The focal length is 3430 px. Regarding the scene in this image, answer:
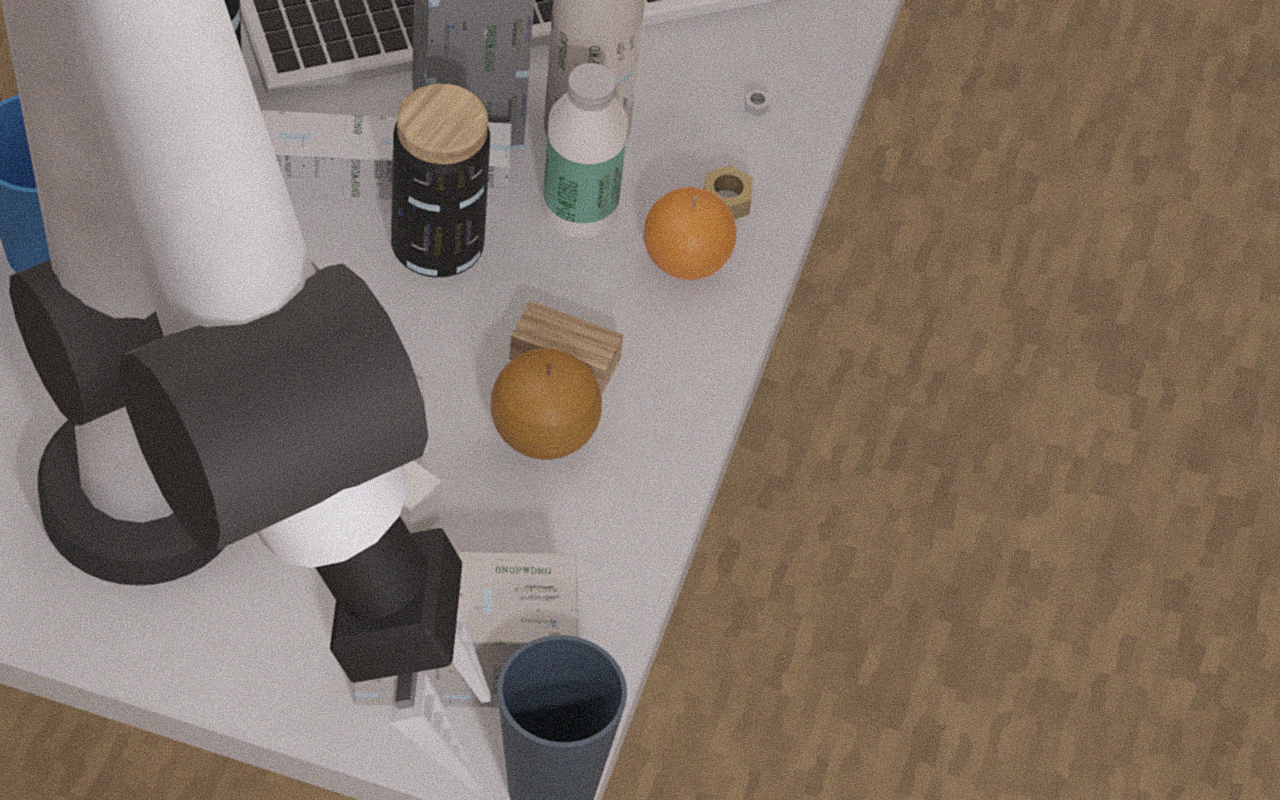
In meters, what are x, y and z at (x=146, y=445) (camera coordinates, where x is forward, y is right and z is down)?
(1.540, -0.221, 0.020)

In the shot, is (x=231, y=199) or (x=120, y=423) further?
(x=120, y=423)

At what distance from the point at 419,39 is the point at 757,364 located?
314 millimetres

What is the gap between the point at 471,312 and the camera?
7.389 ft

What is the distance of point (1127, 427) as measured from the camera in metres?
3.204

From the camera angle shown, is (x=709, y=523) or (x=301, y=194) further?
(x=709, y=523)

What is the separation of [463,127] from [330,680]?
0.362 metres

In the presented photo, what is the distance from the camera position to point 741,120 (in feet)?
7.760

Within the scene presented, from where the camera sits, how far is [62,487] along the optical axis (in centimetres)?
210.7

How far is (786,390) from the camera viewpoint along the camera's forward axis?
10.499 feet

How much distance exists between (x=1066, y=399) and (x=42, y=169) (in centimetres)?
153.5

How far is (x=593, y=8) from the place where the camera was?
2.218 m

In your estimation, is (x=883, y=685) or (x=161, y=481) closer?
(x=161, y=481)

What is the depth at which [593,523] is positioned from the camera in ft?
7.094

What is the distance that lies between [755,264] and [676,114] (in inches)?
5.44

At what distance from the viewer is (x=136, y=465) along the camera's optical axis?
6.715 feet

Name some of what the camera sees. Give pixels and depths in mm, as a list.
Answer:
- bottle (585, 154): 2225 mm
- nut (757, 97): 2374 mm

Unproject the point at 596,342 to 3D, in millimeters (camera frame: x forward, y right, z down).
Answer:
(2212, -28, -37)
